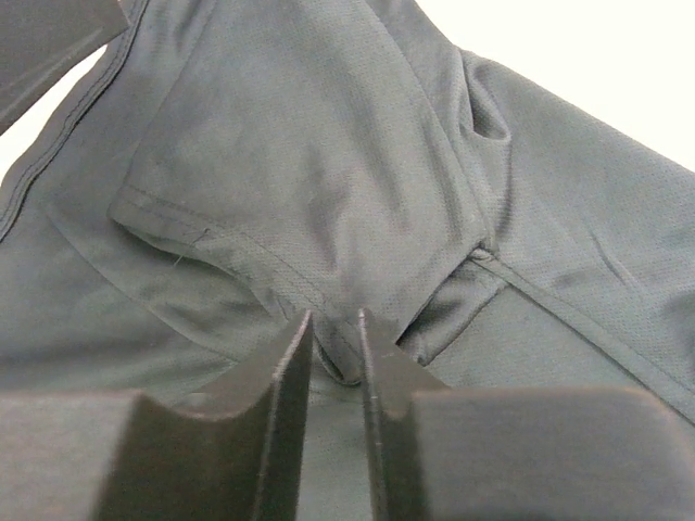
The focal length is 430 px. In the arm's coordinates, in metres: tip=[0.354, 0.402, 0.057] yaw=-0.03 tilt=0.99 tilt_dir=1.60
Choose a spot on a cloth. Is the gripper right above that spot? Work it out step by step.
Cloth: at (258, 162)
Going straight down, the gripper lands at: (340, 318)
Offset right in the image: about -0.038 m
Offset up in the image: about 0.070 m
Image right, in the arm's axes = (cos(yaw), sin(yaw)) = (cos(-0.03), sin(-0.03)) = (1.000, -0.030)
Image up, in the arm's axes = (-sin(yaw), cos(yaw)) = (0.030, 1.000)
Move = offset right * image right + offset up * image up = -0.038 * (1.000, -0.030) + 0.070 * (0.030, 1.000) = (-0.036, 0.071) m
Goal = tip + move = (0.354, 0.402) + (-0.036, 0.071) = (0.318, 0.473) m
Distance to move = sqrt((-0.036)^2 + 0.071^2) = 0.080 m
Lined up (within 0.02 m)? 0.080 >= 0.02, so no
